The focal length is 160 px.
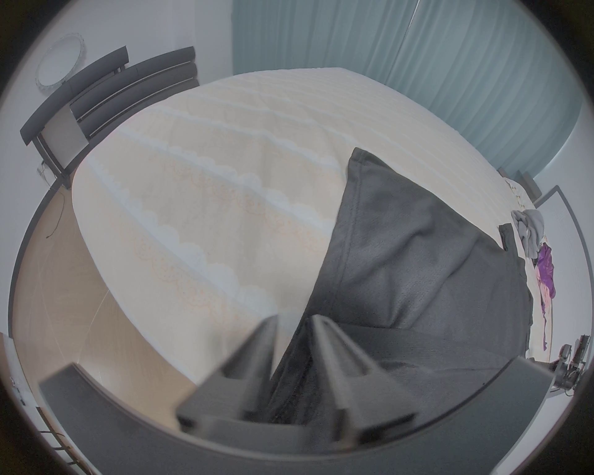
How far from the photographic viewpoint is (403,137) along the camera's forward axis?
0.254 m

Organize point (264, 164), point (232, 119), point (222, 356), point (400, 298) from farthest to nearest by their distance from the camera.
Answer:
point (232, 119)
point (264, 164)
point (400, 298)
point (222, 356)

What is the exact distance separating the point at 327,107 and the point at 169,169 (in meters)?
0.288

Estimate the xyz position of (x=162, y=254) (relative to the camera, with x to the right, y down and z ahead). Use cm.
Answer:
(-9.9, 1.2, 9.7)

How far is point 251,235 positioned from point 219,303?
52 mm

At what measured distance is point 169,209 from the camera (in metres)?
0.111

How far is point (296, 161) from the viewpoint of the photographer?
15.8 cm

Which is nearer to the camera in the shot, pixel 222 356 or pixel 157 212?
pixel 222 356

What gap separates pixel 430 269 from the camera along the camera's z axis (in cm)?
12.0

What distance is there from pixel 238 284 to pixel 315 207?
3.36 inches

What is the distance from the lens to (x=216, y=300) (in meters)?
0.092

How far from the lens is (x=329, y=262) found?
115 millimetres

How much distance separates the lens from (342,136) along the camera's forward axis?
0.655ft

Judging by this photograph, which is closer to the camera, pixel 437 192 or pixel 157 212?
pixel 157 212

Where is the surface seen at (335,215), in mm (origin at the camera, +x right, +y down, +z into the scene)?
(34, -19, 135)

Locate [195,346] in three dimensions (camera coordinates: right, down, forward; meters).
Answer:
(-0.065, 0.070, 0.079)

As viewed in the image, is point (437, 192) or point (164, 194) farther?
point (437, 192)

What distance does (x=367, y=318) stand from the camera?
0.097 metres

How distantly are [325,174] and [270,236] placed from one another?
0.089 meters

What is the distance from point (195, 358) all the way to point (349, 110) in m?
0.418

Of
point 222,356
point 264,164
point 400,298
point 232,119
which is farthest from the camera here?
point 232,119

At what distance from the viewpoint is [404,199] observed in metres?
0.151

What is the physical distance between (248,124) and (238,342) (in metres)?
0.240
